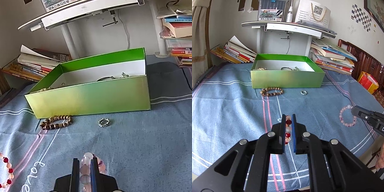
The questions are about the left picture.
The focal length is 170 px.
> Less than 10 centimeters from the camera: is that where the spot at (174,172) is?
Nope
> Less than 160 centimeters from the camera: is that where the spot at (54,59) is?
Yep
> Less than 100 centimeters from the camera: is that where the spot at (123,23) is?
Yep
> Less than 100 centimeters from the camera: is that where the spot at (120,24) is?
Yep
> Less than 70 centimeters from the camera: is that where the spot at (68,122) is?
Yep
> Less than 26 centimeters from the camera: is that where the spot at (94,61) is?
Nope
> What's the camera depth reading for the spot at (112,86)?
30.5 centimeters
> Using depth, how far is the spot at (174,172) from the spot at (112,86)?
18.3 centimeters
